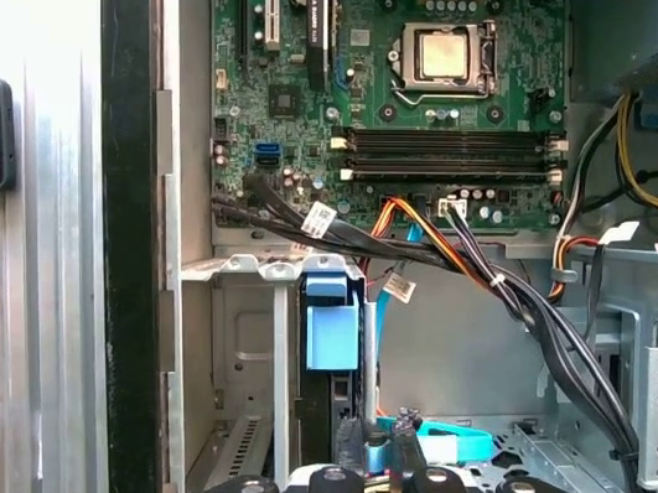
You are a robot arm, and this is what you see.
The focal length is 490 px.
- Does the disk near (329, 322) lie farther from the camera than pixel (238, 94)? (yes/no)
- No
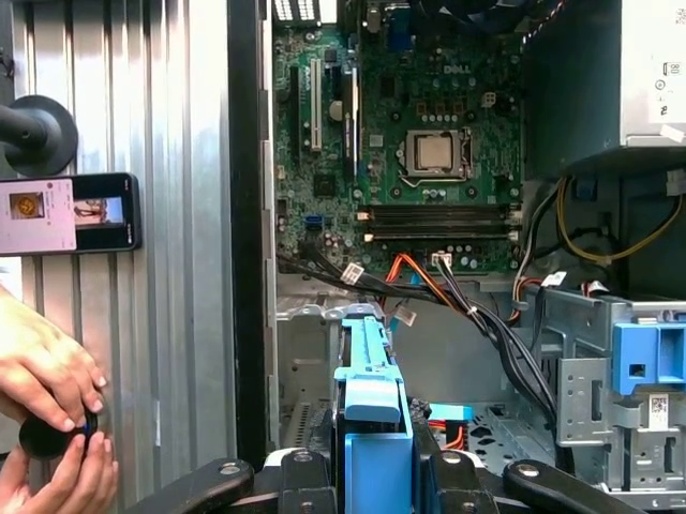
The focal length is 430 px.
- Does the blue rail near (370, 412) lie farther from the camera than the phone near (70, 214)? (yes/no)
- No
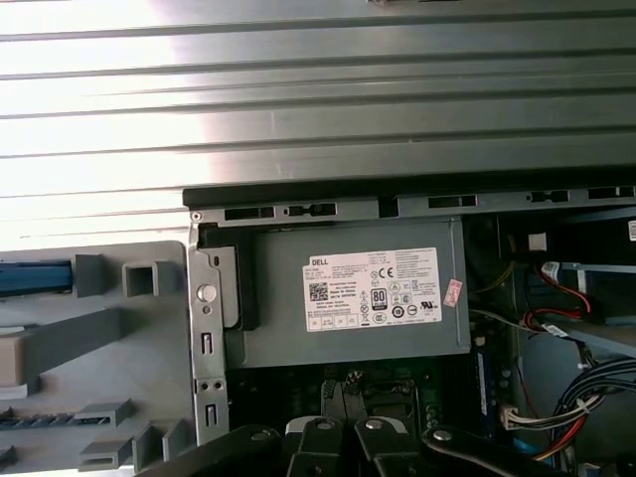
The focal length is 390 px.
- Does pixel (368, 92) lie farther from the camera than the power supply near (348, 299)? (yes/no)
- Yes
